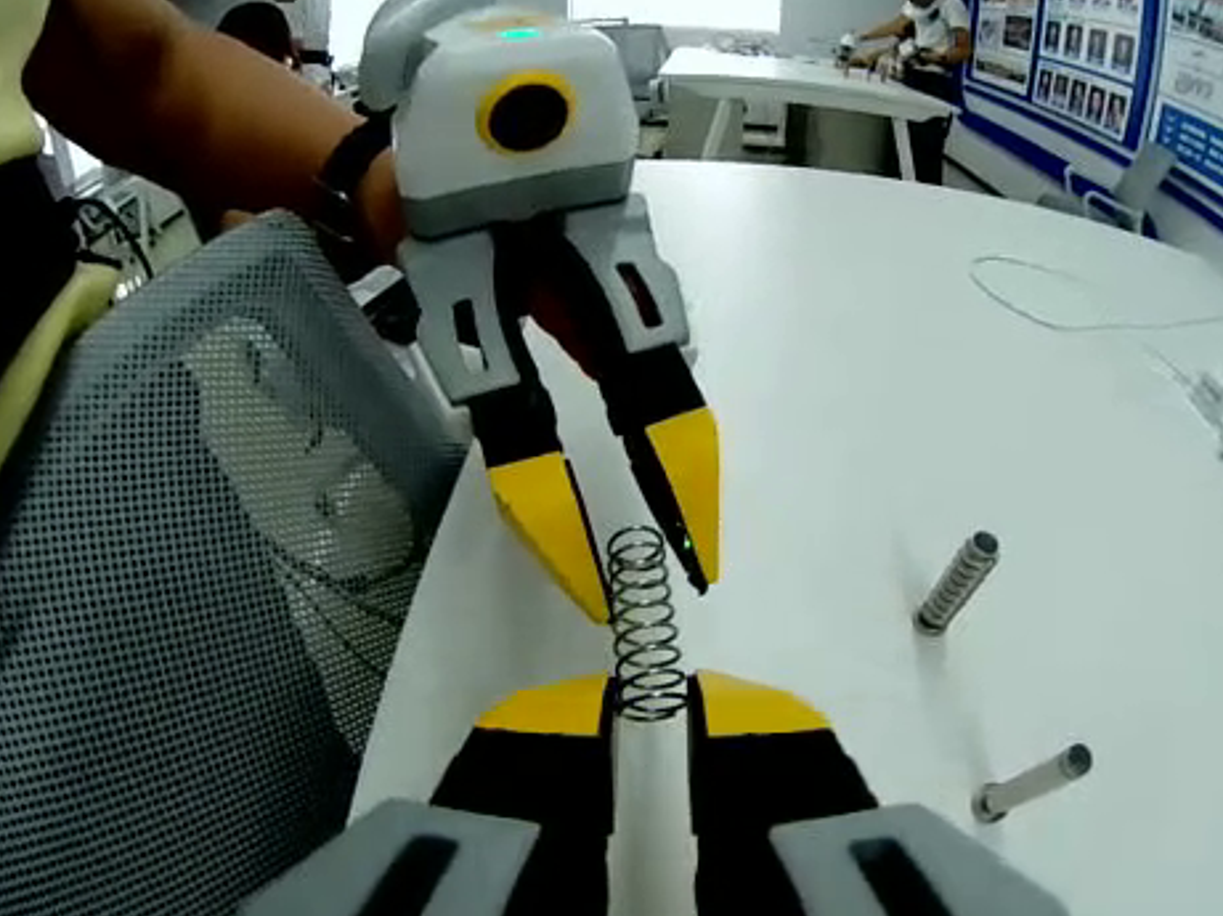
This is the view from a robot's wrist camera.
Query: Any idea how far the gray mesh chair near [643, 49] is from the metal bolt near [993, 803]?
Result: about 352.1cm
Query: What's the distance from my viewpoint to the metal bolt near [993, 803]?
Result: about 13.6cm
